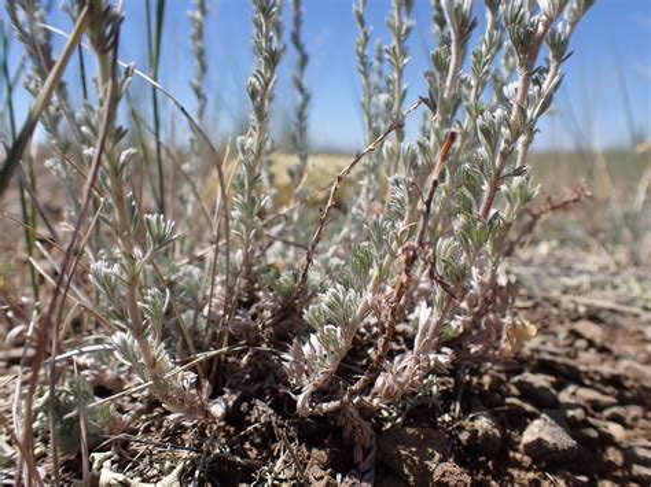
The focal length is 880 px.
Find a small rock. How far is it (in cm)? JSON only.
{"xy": [548, 441], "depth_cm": 24.7}
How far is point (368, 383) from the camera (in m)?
0.232
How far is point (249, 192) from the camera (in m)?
0.245
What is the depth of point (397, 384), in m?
0.225
